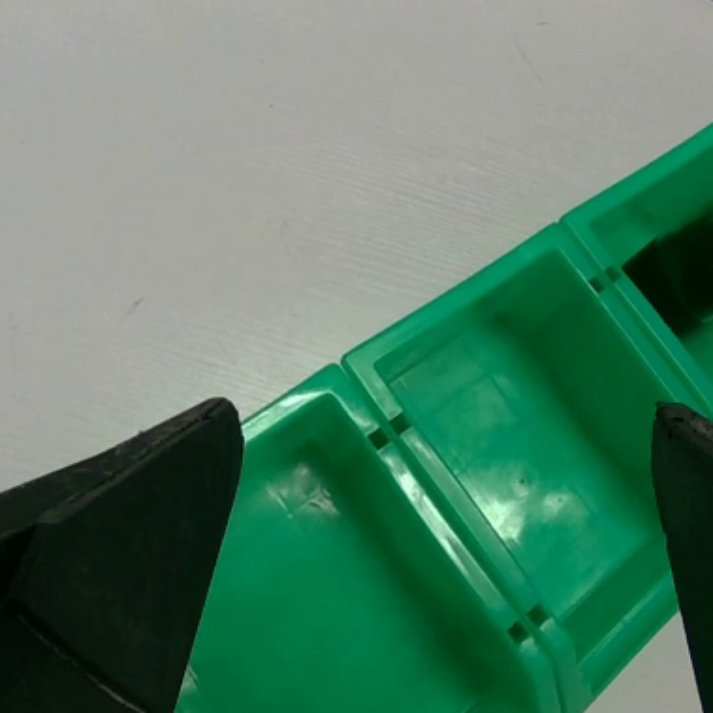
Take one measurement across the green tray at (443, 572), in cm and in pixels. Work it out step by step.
Actual size ≈ 17.7 cm
Opposite edges: (366, 342), (625, 663)
Size in the image = √((625 − 366)² + (663 − 342)²) = 412 px
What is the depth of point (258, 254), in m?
0.37
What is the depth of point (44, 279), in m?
0.34
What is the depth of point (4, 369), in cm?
32.5
